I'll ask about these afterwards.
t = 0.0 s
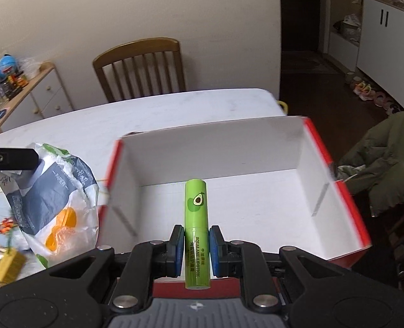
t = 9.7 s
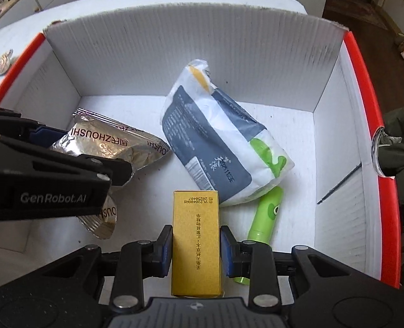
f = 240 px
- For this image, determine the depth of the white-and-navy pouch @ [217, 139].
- Around 6.7 inches.
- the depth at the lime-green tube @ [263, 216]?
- 6.9 inches or so.
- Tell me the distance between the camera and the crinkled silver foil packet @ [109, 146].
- Looks like 6.6 inches.
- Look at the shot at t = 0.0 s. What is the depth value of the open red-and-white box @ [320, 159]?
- Around 11.2 inches.
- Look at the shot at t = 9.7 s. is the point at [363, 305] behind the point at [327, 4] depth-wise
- no
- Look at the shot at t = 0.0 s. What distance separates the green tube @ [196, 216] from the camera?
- The green tube @ [196, 216] sits about 5.4 inches away.
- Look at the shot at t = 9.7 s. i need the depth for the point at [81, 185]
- 3.6 inches from the camera.
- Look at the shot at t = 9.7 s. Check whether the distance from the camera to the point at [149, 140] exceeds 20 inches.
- no
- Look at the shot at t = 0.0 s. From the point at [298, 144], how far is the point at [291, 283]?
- I'd say 12.7 inches.
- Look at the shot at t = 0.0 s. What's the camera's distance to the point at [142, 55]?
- Somewhere near 43.6 inches.
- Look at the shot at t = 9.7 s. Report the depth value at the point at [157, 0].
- It's 14.6 inches away.
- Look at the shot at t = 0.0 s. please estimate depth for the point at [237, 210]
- Around 14.0 inches.
